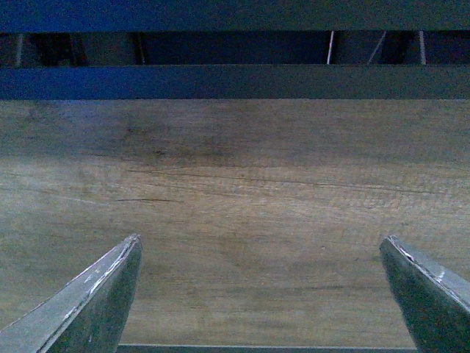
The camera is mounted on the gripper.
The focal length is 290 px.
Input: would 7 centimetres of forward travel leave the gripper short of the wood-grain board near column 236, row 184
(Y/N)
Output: Y.
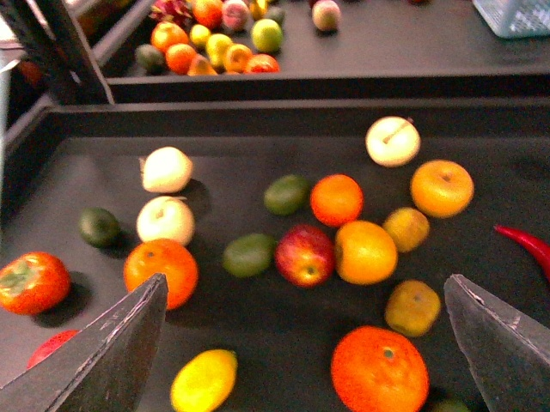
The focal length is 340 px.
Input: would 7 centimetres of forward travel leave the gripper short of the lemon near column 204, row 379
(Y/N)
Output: Y.
